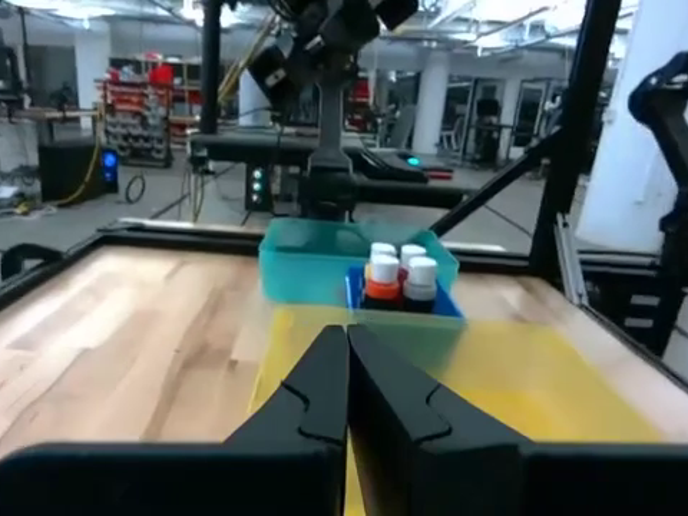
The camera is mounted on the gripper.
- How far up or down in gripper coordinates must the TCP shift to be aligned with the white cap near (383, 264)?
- Down by 10.3 cm
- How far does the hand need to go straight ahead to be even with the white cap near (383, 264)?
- 33.5 cm
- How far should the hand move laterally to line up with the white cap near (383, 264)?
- Right by 6.7 cm
